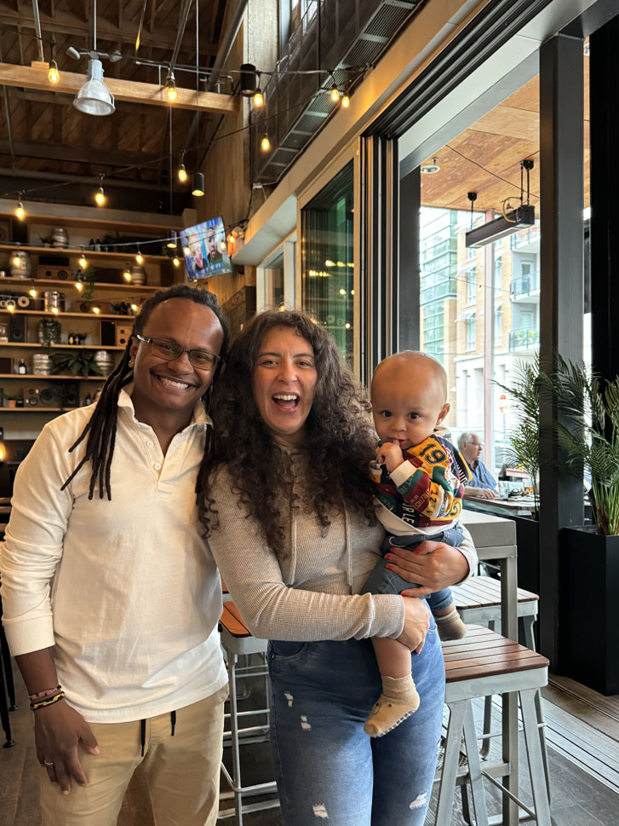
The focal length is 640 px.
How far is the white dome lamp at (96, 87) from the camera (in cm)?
420.7
